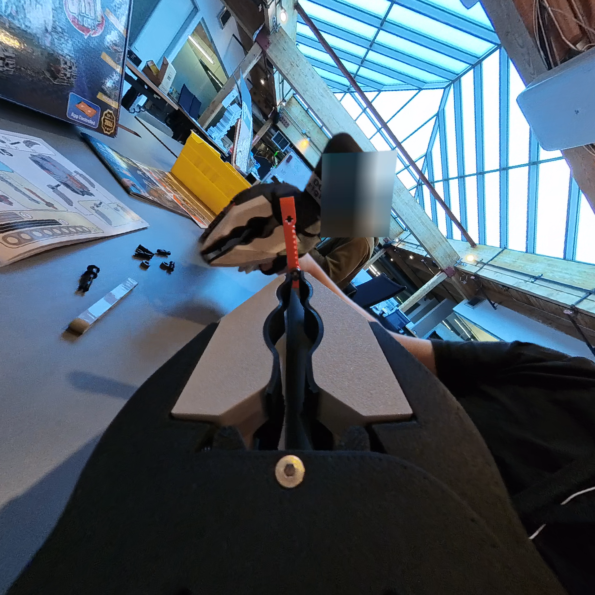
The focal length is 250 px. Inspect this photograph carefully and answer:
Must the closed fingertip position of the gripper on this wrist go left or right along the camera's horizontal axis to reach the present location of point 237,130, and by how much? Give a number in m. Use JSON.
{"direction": "left", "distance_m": 0.302}

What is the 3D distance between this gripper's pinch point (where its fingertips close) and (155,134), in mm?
971

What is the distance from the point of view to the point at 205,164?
57.1cm

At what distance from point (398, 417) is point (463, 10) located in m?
6.28

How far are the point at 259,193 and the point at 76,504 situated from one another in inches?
10.45

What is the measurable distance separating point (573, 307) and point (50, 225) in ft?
19.57

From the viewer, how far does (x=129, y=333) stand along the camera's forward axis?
6.71 inches

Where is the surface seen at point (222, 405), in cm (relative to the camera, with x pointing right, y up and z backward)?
(-2.0, -2.9, -6.7)

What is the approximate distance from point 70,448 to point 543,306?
6.98m

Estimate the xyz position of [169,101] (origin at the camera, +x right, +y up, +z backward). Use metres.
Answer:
(-1.327, 2.035, -2.592)

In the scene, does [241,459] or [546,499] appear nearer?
[241,459]

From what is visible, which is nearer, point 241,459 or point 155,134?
point 241,459

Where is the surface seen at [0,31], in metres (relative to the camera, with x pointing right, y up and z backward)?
(-0.242, 0.217, -0.204)

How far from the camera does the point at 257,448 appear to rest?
0.593 ft

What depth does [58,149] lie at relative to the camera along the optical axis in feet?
0.90

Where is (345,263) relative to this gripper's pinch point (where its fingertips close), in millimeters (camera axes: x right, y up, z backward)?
(247, 160, -1121)

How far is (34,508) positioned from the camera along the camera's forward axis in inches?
3.44

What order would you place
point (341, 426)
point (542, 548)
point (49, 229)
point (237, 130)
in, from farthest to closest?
1. point (237, 130)
2. point (542, 548)
3. point (49, 229)
4. point (341, 426)

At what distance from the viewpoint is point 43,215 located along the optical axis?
0.582 feet

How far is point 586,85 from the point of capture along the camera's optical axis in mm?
1497

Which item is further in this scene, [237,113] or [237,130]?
[237,113]

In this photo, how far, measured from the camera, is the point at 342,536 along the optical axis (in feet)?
0.14

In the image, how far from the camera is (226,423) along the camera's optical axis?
64mm

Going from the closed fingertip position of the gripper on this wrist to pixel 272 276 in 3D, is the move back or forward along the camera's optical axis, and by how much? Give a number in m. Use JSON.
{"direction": "forward", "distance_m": 0.437}

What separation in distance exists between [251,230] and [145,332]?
0.470ft

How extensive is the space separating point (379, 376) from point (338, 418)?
0.69 inches

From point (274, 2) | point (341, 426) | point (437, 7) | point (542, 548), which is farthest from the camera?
point (274, 2)
